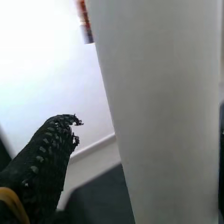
Give me the range from the camera to pixel (6, 171).
(a) 4 centimeters
(b) 6 centimeters
Answer: (b)
In this picture, how far from the camera is pixel (69, 117)?
(a) 10 centimeters
(b) 5 centimeters
Answer: (a)
How much distance separates the camera from pixel (173, 123)?
(a) 5 centimeters
(b) 10 centimeters
Answer: (a)
Estimate the distance that separates pixel (69, 117) and pixel (207, 180).
(a) 7 centimeters
(b) 13 centimeters
Answer: (a)
Tell me the distance from the camera to pixel (118, 118).
(a) 11 centimeters
(b) 6 centimeters
(c) 18 centimeters
(d) 31 centimeters
Answer: (b)
What distance separates pixel (207, 180) from the camera?
(a) 6 centimeters
(b) 3 centimeters
(c) 11 centimeters
(d) 20 centimeters
Answer: (a)
What is the depth value of pixel (137, 204)?
(a) 18 centimeters
(b) 8 centimeters
(c) 28 centimeters
(d) 12 centimeters
Answer: (b)
If I'm looking through this camera, how far away is pixel (162, 172)?
(a) 9 centimeters
(b) 14 centimeters
(c) 4 centimeters
(d) 6 centimeters
Answer: (d)
